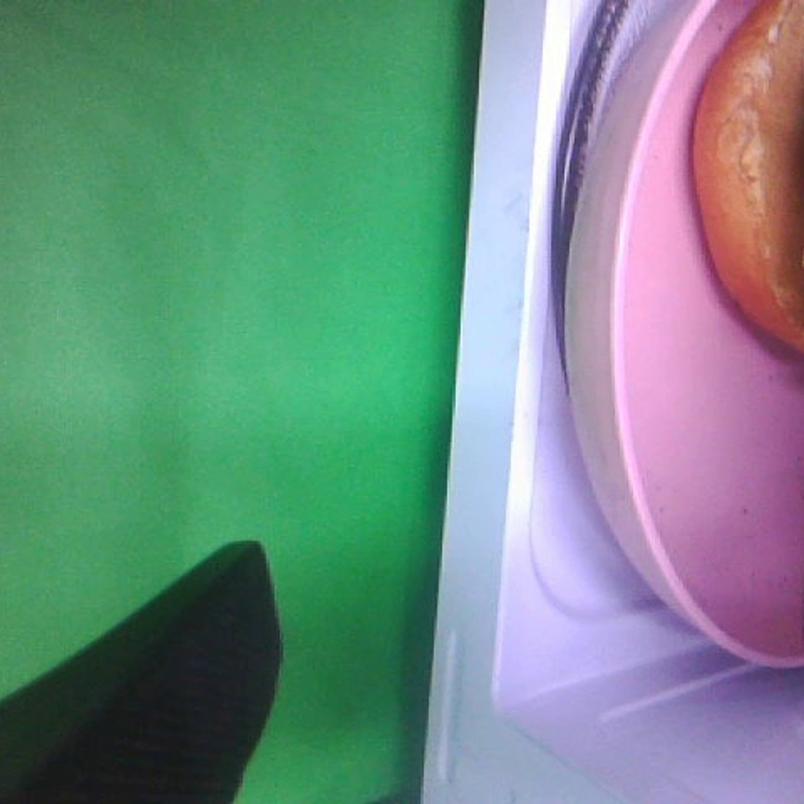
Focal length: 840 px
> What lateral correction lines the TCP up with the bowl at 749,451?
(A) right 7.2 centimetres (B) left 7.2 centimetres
A
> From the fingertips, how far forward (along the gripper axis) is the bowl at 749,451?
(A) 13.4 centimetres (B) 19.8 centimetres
A
